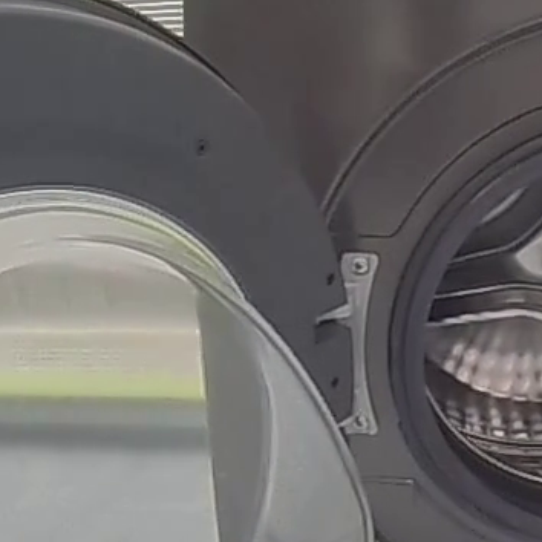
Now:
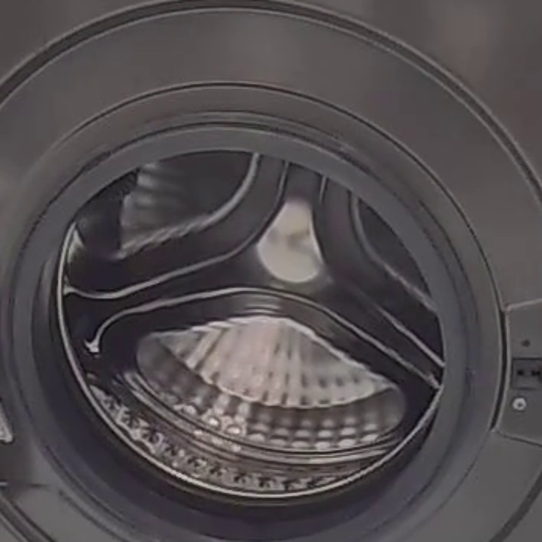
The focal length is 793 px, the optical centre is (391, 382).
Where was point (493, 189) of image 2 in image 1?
out of view
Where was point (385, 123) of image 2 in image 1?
out of view
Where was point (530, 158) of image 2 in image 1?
out of view
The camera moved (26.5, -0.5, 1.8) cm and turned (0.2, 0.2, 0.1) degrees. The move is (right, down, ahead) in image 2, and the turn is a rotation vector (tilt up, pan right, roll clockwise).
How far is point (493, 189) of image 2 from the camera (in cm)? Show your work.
Same point in image 1: out of view, so can't triangulate
Estimated depth ≈ 46.8 cm
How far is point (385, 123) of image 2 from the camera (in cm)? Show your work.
Same point in image 1: out of view, so can't triangulate
Estimated depth ≈ 45.4 cm
